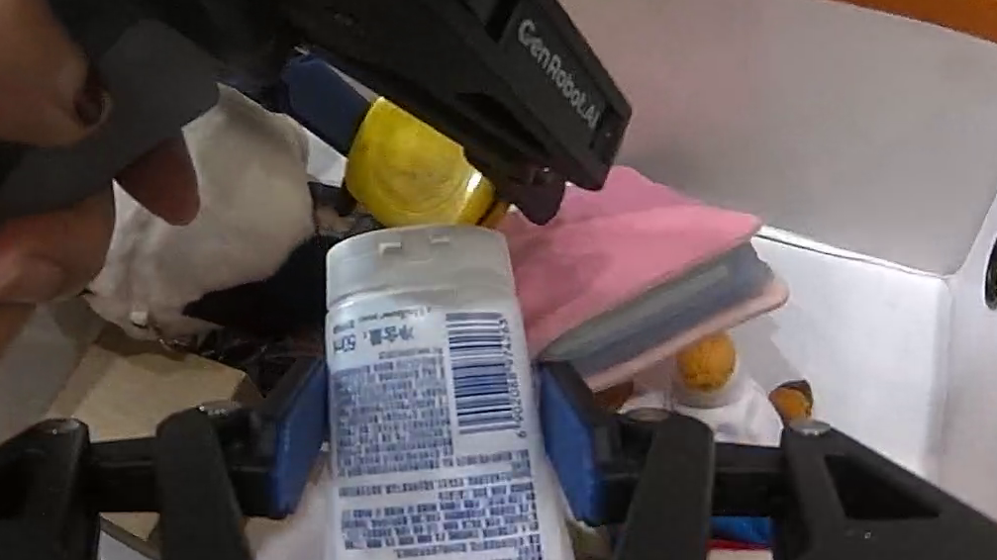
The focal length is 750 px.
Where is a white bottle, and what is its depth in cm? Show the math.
Location: (436, 441)
Edge pixels: (330, 402), (534, 396)
Apparent size = √((534 − 330)² + (402 − 396)²) = 204 px
True size ≈ 3.4 cm
Depth = focal length × true size ÷ apparent size = 750 × 3.4 ÷ 204 = 12.5 cm
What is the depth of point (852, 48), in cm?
18.3
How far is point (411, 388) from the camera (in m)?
0.12
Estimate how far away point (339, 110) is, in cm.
22.2
